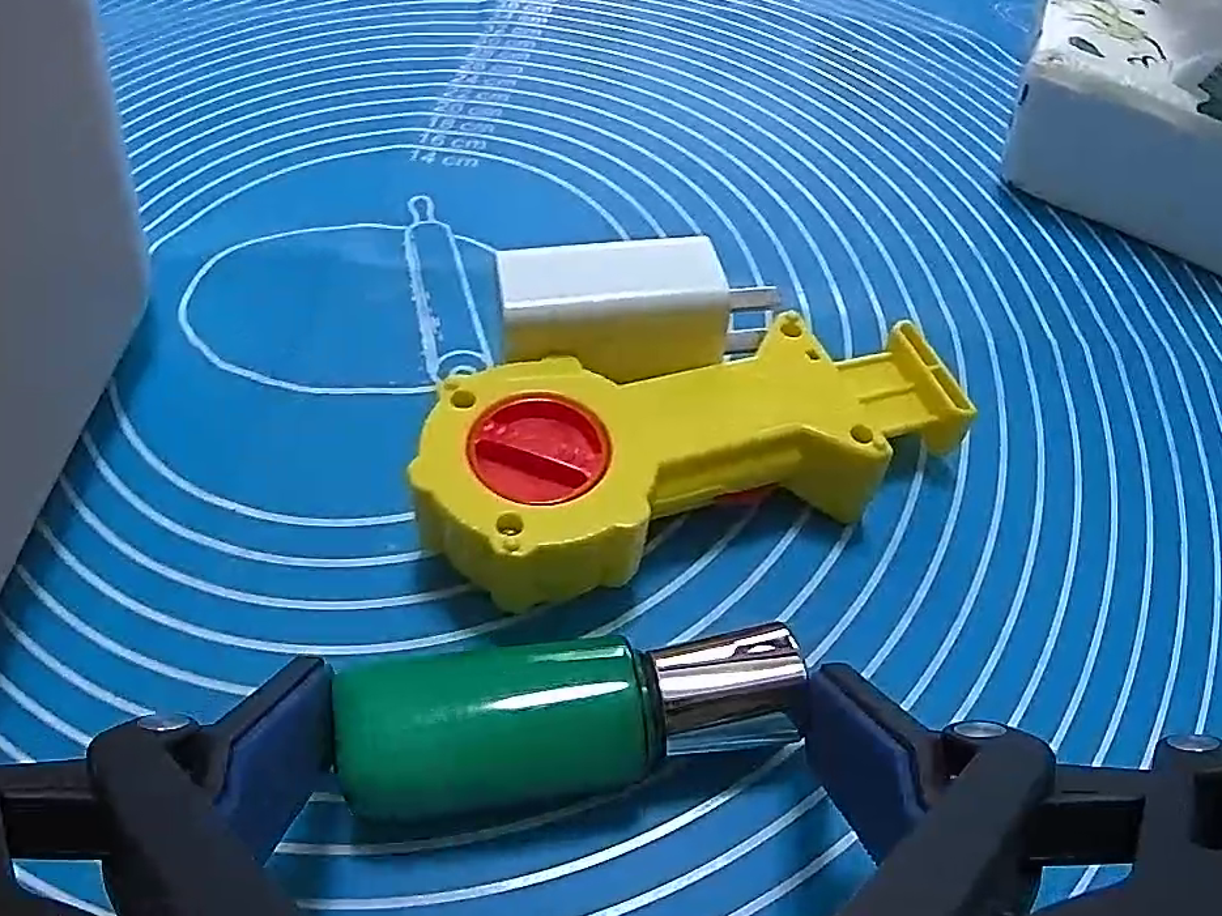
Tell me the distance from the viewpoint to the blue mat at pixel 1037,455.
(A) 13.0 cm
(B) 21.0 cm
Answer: B
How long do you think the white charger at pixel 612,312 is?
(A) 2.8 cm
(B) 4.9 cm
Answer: B
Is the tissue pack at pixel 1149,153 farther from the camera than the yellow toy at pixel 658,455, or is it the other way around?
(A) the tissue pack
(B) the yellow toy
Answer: A
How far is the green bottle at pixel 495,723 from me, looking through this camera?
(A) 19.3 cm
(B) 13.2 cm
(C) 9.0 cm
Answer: B
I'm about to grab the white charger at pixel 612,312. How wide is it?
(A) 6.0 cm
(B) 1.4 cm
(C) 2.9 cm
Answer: C
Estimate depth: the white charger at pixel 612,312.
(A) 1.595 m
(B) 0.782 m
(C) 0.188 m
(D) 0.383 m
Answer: C
